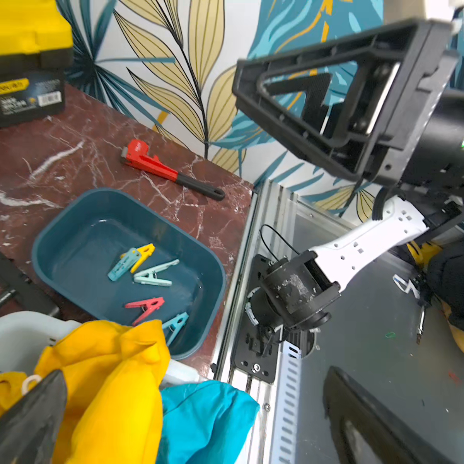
Which way must the camera pan, left or right, for the tray seen at x=86, y=241 to arrive at the middle of the frame?
Answer:
left
For a narrow frame that holds only half the photo, right or left, which half should go in so the part of the tray seen at x=86, y=241 is excluded?
Answer:
right
If you stood in front of the camera facing into its lens, which hand would be on the side of the basket seen at x=1, y=342: left or right?
Answer:
right
